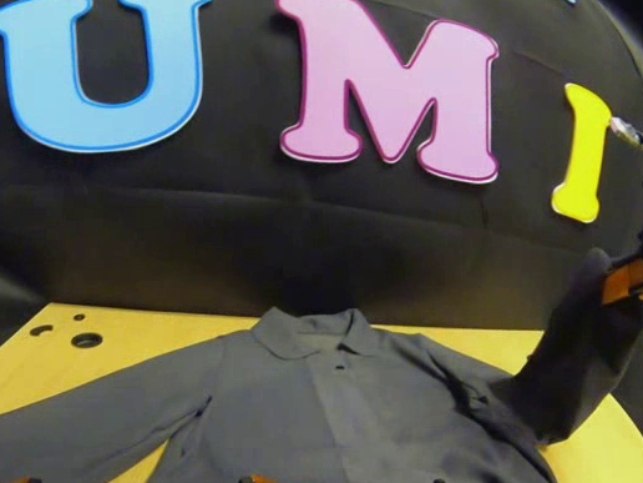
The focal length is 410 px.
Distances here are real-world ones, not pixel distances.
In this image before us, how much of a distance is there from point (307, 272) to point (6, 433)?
0.511m

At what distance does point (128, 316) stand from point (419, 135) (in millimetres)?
613

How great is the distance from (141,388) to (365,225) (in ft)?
1.383

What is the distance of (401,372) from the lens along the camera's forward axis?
22.95 inches

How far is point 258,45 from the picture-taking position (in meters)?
0.492

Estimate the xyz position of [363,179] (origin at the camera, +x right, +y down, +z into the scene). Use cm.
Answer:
(6.7, -10.3, 59.0)

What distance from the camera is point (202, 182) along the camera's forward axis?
21.72 inches

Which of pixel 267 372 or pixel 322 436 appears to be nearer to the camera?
pixel 322 436

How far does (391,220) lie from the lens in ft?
2.061

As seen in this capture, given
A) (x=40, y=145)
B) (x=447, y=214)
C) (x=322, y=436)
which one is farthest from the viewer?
(x=447, y=214)

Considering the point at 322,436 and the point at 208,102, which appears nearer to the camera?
the point at 322,436

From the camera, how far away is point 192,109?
0.502 metres

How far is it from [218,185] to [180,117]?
0.123 m

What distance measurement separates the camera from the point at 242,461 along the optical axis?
1.119ft

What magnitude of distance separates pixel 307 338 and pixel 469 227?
343mm

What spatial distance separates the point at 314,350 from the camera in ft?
1.971

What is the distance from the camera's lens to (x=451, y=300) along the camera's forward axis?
2.324 feet

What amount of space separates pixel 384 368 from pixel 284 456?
0.848 feet

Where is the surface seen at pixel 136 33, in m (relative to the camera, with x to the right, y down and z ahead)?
(-0.209, -0.342, 0.449)

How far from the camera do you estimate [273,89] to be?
0.517 metres

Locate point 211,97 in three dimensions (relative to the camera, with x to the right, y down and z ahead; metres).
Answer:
(-0.130, -0.225, 0.504)

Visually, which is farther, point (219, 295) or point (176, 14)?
point (219, 295)

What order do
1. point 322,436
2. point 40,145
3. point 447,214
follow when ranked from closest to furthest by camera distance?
point 322,436, point 40,145, point 447,214
